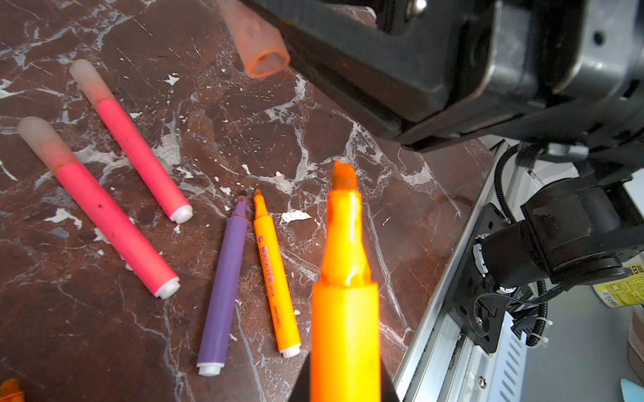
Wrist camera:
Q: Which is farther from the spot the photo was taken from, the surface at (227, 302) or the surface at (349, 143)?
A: surface at (349, 143)
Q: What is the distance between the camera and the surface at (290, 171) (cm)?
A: 28.0
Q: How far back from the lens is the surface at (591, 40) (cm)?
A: 5.6
